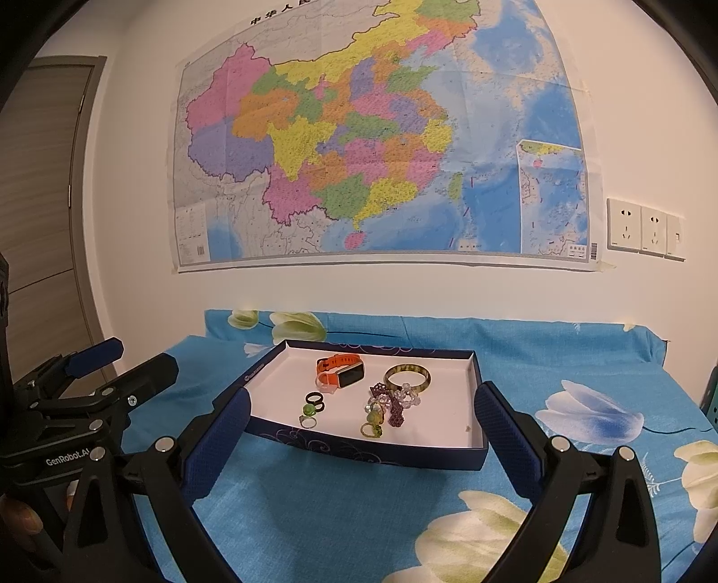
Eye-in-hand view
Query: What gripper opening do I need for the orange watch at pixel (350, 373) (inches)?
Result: 2.7 inches wide.
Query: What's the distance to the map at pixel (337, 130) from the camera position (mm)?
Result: Depth: 397 millimeters.
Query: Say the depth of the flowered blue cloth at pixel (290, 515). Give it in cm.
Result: About 17.6 centimeters.
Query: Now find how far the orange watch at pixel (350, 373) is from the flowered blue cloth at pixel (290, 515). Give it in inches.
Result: 8.0 inches or so.
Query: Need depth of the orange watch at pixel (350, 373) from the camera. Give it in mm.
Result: I'd estimate 356 millimeters.
